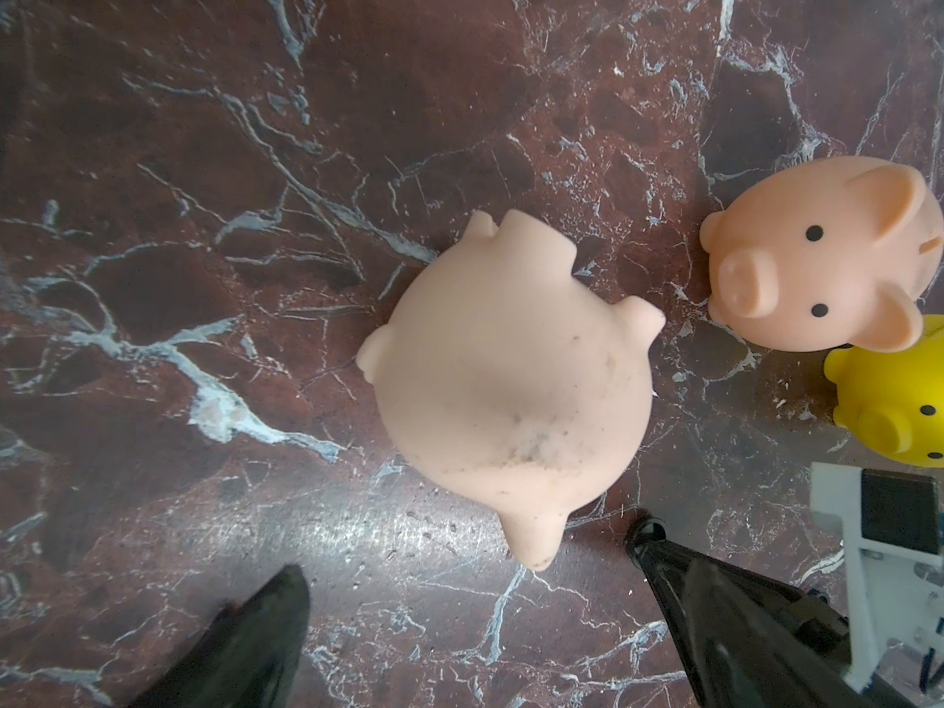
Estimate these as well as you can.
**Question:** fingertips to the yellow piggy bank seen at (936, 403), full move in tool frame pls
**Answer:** Right by 30.7 cm, then down by 6.5 cm, then forward by 16.9 cm

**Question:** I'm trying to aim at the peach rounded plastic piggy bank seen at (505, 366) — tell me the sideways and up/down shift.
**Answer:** Right by 0.4 cm, then up by 2.9 cm

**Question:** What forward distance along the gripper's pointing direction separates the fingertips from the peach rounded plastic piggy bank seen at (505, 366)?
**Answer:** 4.8 cm

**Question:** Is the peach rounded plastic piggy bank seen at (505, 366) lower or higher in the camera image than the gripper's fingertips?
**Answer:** Higher

